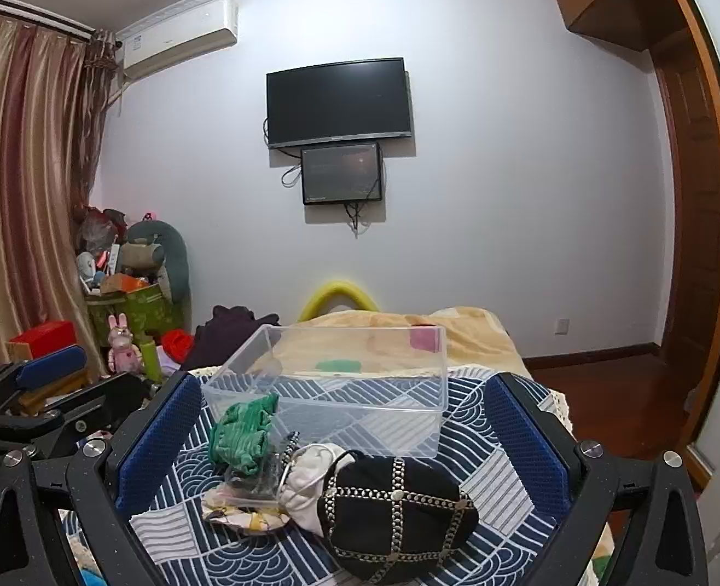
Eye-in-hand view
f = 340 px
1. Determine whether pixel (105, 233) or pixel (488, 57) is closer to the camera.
pixel (488, 57)
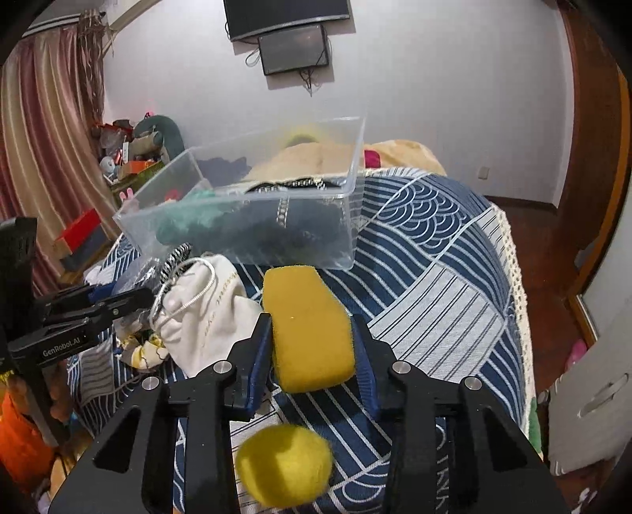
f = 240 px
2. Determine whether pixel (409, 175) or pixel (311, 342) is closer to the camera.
pixel (311, 342)
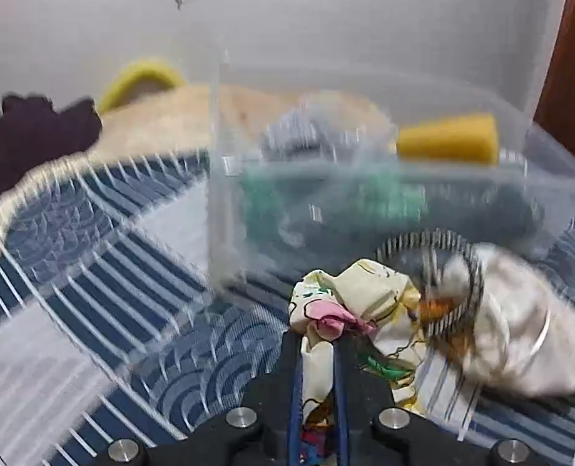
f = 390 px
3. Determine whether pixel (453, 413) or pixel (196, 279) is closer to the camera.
pixel (453, 413)
